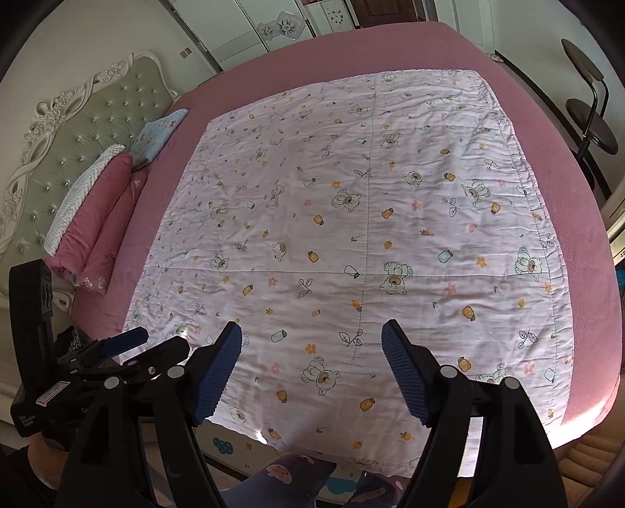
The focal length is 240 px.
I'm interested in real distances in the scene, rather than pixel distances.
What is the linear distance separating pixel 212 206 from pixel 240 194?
0.094m

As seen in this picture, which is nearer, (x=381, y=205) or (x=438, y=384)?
(x=438, y=384)

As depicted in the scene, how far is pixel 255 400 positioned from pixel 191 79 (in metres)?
2.765

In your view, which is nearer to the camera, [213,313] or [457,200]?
[457,200]

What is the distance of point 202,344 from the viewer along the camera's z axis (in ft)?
1.438

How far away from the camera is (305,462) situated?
406 millimetres

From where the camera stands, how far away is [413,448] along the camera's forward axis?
23.1 centimetres

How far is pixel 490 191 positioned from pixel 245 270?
0.492m

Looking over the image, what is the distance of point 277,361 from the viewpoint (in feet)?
1.204

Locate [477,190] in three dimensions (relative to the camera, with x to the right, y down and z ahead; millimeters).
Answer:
(294, -128, 338)

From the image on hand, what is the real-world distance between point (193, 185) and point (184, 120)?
81.6cm

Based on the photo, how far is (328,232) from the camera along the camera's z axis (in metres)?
0.429

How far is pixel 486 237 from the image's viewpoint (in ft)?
1.003

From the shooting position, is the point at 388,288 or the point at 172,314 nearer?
the point at 388,288

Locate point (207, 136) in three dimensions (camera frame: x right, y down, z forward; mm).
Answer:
(-422, -508, 811)

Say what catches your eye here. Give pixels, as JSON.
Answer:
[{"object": "headboard", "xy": [75, 129]}]

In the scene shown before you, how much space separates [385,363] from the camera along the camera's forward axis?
1.003 ft

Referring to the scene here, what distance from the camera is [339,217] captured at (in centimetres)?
43.3
